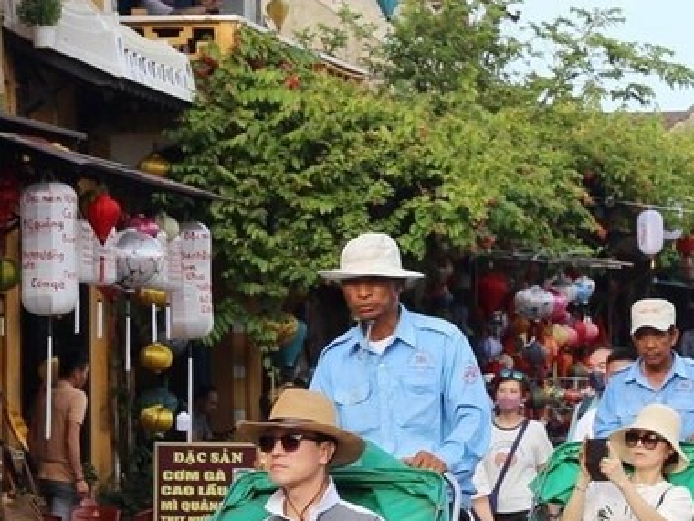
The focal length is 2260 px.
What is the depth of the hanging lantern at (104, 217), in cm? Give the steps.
Opposite edges: (100, 190), (100, 244)
Real size ≈ 38.6 cm
Size in pixels = 244 - 190 = 54 px
Depth = focal length * real size / size in pixels = 2260 * 38.6 / 54 = 1615.5 cm
